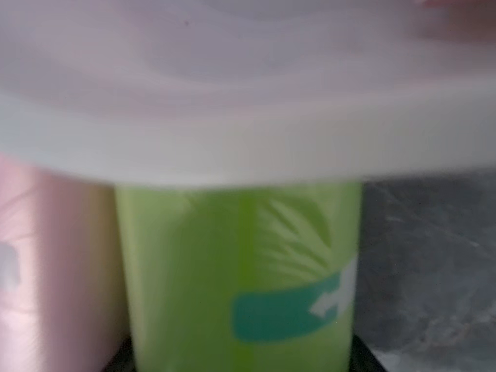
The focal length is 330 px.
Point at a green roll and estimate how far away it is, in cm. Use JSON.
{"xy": [249, 362], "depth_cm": 6.2}
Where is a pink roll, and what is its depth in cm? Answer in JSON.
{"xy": [12, 228], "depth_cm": 6.9}
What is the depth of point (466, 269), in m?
0.092
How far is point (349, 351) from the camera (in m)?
0.073
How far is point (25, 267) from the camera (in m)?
0.070
